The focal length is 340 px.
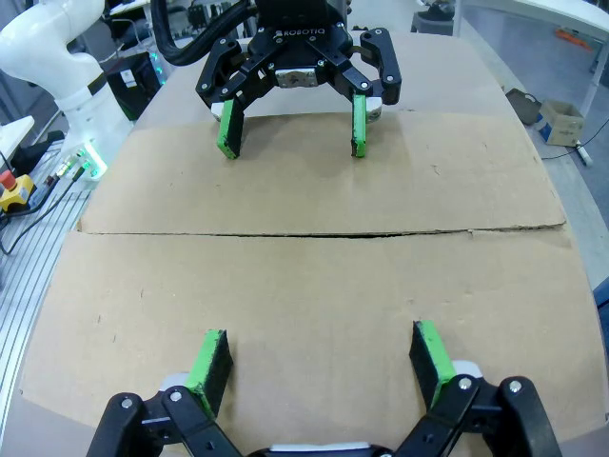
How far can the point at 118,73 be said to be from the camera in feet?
5.32

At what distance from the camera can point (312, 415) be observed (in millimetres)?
132

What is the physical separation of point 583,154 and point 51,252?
2262 millimetres

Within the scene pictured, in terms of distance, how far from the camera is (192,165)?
0.25 m

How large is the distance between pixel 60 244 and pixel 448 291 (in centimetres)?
67.3

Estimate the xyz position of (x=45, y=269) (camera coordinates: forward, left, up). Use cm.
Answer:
(51.7, 49.1, -6.2)

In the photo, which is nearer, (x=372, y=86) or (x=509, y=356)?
(x=509, y=356)

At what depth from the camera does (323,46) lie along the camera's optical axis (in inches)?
8.62

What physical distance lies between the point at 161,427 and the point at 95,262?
0.510 feet

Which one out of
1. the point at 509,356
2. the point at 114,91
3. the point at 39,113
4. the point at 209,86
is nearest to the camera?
the point at 509,356

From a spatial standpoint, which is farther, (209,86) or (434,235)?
(209,86)

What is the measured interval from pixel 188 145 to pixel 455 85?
42.4 centimetres

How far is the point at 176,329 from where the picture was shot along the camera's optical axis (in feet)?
0.54

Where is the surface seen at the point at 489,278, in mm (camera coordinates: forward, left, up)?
(161, -96, -21)

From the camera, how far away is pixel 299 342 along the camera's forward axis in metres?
0.15

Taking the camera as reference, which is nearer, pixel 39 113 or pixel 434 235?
pixel 434 235

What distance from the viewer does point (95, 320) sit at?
0.18 meters

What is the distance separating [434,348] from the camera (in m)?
0.11

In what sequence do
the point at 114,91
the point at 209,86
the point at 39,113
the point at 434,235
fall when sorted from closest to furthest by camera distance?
the point at 434,235, the point at 209,86, the point at 114,91, the point at 39,113

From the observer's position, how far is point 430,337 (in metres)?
0.12

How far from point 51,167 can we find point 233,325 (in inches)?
34.02

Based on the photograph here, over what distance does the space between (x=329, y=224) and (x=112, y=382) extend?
0.493ft

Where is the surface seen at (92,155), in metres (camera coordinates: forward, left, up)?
(0.591, 0.429, 0.165)
